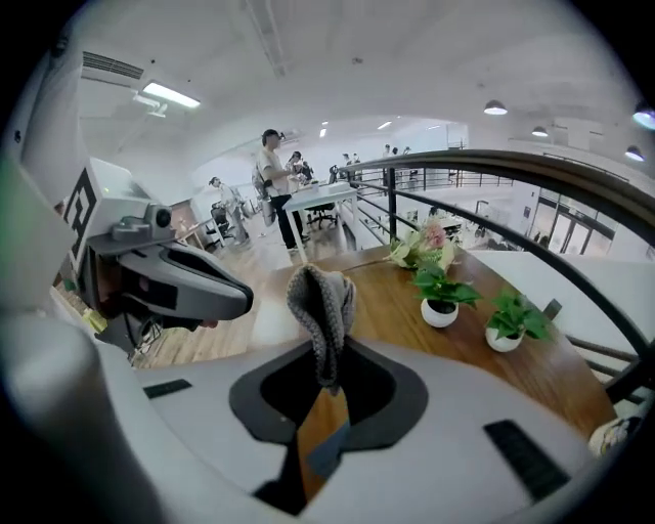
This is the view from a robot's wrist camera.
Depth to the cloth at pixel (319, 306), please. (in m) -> About 0.092 m
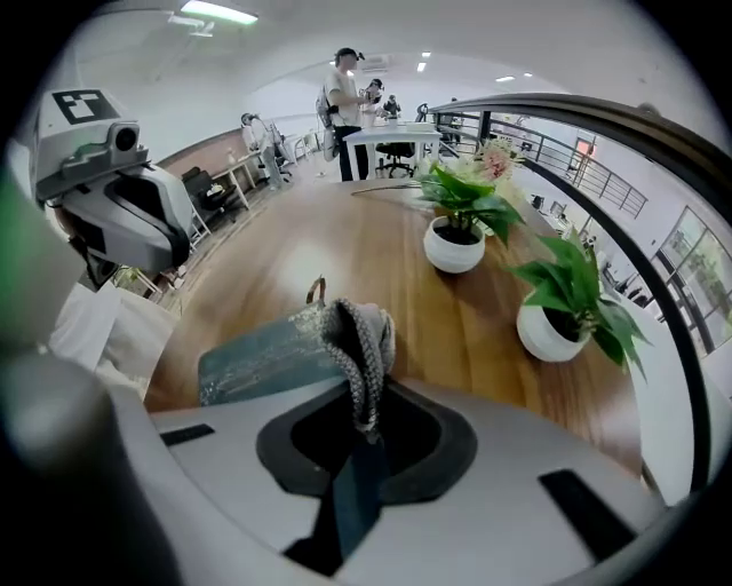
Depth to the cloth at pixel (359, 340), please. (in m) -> About 0.091 m
